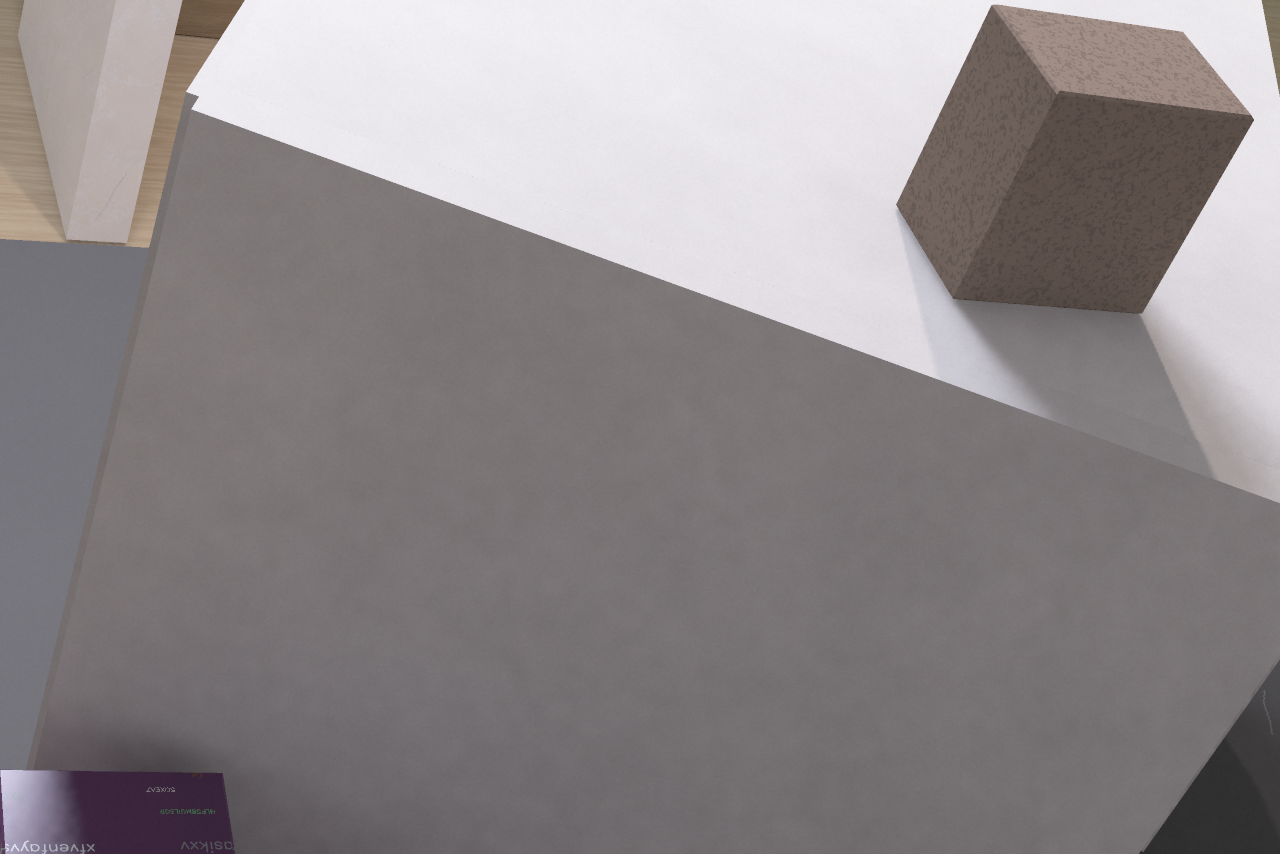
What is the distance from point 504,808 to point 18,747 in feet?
0.67

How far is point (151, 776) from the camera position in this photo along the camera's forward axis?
2.141 ft

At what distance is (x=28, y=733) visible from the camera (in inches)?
30.87

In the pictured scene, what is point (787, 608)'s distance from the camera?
23.97 inches

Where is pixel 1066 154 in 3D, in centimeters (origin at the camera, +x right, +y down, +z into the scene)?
(10.7, -6.8, 56.6)

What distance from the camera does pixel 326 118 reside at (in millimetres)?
560

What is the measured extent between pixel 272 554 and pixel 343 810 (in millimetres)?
98

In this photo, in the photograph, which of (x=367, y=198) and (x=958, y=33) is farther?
(x=958, y=33)

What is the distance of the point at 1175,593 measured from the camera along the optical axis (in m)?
0.59

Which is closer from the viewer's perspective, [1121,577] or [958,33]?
[1121,577]

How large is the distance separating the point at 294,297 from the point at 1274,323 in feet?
0.90

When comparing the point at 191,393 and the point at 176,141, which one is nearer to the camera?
the point at 176,141

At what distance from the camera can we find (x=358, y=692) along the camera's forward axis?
64.9cm

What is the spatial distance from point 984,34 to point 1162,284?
0.10 meters

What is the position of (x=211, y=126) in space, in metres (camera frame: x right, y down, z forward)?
(-0.103, -0.072, 0.545)

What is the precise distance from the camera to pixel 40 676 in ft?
2.64

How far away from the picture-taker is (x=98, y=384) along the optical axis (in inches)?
36.72
